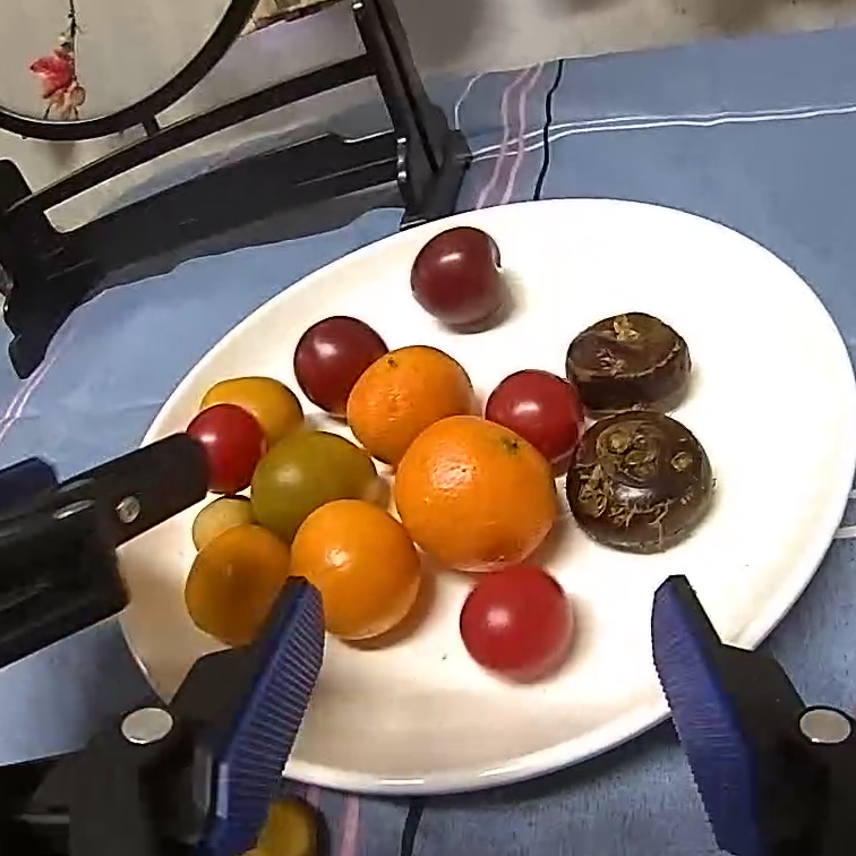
Question: Which image half, right or left, should the arm drop a lid in so it is on the other side from the dark brown fruit at (640, 478)?
A. left
B. right
Answer: A.

Question: If a robot used the dark brown fruit at (640, 478)'s position as its estimate of where the orange at (476, 493) is, which way would that estimate be off in the image, right or left?
A. left
B. right
Answer: B.

